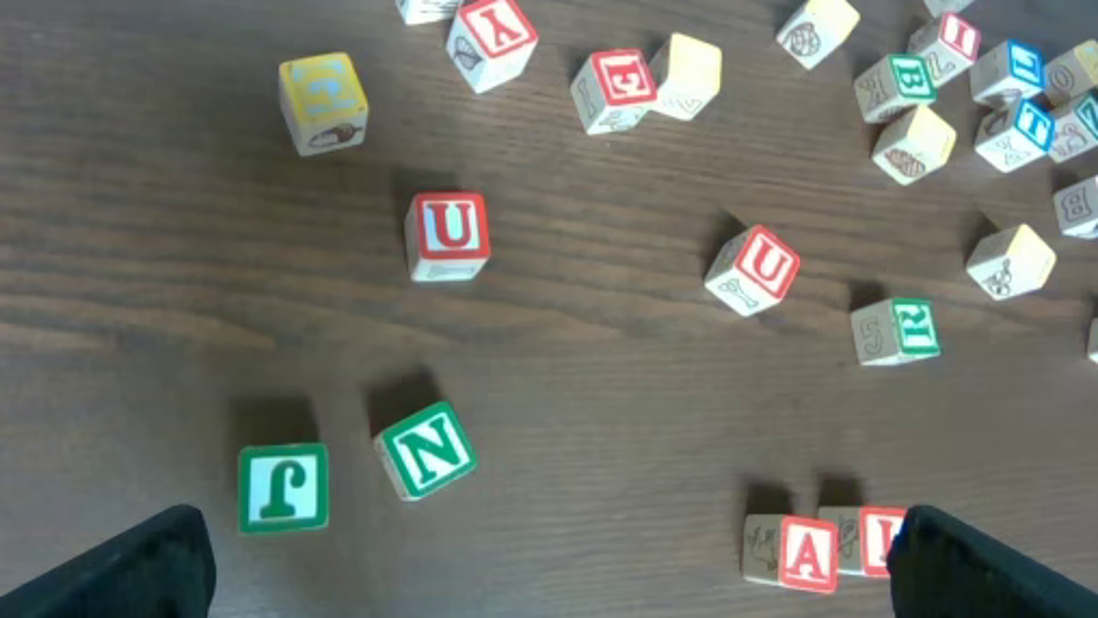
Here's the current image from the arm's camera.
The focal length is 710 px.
[request] what is distance of the cube near (422,448) to the camera
Answer in a sentence.
[reply] The camera is 27.0 cm from the cube near (422,448).
[request] Where along the depth axis is the red-edged block near (446,221), counting from the camera? Answer in a sentence.
[reply] The camera is 29.9 cm from the red-edged block near (446,221).
[request] Not the length, the width: how wide is the red-edged block near (446,221)? Tell me briefly.
[reply] Probably around 3.5 cm.
